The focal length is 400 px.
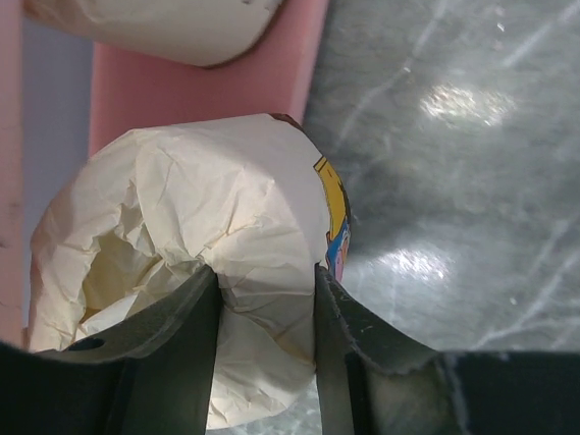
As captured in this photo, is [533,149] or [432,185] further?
[432,185]

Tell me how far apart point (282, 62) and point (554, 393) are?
230 millimetres

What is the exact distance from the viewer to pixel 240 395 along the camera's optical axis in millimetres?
138

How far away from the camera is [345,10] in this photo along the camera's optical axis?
0.239 meters

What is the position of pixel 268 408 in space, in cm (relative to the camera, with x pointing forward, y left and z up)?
(13.9, 0.8, -6.7)

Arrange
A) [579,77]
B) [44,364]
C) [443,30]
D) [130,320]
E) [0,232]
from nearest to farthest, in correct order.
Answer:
[44,364] → [130,320] → [0,232] → [579,77] → [443,30]

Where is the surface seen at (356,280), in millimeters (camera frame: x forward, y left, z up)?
(266, -44, -42)

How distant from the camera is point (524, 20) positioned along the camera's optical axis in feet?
0.652

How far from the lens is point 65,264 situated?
0.142 m

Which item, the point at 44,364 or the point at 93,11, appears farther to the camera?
the point at 93,11

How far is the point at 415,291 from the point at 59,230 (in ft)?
0.648

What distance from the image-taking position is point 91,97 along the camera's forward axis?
330mm

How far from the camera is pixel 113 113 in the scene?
1.009ft

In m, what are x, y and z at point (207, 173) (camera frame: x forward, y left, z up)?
(0.130, 0.027, 0.014)

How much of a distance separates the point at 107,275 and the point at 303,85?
0.156 metres

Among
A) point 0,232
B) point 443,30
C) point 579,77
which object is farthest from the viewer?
point 443,30

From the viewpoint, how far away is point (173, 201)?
0.134m

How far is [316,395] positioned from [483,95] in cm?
23.2

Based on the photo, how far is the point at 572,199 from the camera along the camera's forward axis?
0.202 meters

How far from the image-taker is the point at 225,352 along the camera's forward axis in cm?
13.4

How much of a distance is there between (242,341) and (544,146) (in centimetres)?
18.0

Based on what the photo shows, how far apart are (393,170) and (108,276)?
6.67 inches
